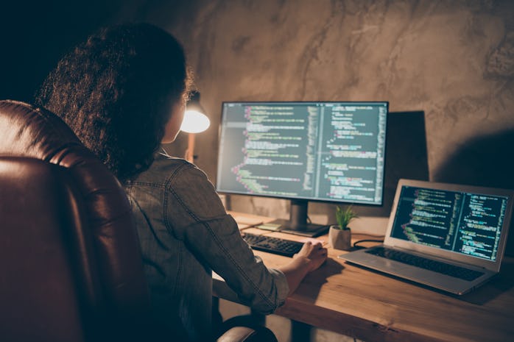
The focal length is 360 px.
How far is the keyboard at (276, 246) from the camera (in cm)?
119.8
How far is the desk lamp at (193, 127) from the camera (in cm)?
161.8
